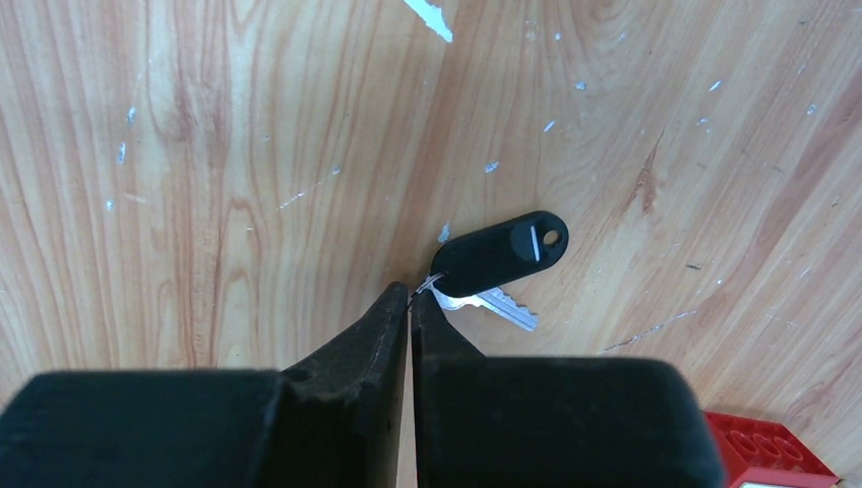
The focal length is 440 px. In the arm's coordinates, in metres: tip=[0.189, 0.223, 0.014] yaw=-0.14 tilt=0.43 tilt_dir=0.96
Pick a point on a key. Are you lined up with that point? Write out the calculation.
Key: pixel (492, 299)
Spot straight below the gripper: (407, 289)
Gap right in the picture ~ 0.030 m
Gap up in the picture ~ -0.007 m
Picture right, in the arm's axes = (cos(yaw), sin(yaw)) = (cos(-0.14), sin(-0.14)) = (0.990, -0.140)
Picture up, in the arm's axes = (-sin(yaw), cos(yaw)) = (0.140, 0.990)
Move = gap right * picture right + gap up * picture up = 0.030 * (0.990, -0.140) + (-0.007) * (0.140, 0.990) = (0.029, -0.011) m
Target = tip + move = (0.189, 0.223) + (0.029, -0.011) = (0.218, 0.212) m
Distance to move = sqrt(0.029**2 + (-0.011)**2) = 0.031 m
Lined up (within 0.02 m)? 0.031 >= 0.02, so no
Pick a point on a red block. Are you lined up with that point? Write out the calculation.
Red block: pixel (767, 458)
Spot straight below the gripper: (407, 289)
Gap right in the picture ~ 0.165 m
Gap up in the picture ~ -0.102 m
Picture right, in the arm's axes = (cos(yaw), sin(yaw)) = (cos(-0.14), sin(-0.14)) = (0.990, -0.140)
Picture up, in the arm's axes = (-sin(yaw), cos(yaw)) = (0.140, 0.990)
Move = gap right * picture right + gap up * picture up = 0.165 * (0.990, -0.140) + (-0.102) * (0.140, 0.990) = (0.149, -0.124) m
Target = tip + move = (0.189, 0.223) + (0.149, -0.124) = (0.338, 0.099) m
Distance to move = sqrt(0.149**2 + (-0.124)**2) = 0.194 m
Lined up (within 0.02 m)? 0.194 >= 0.02, so no
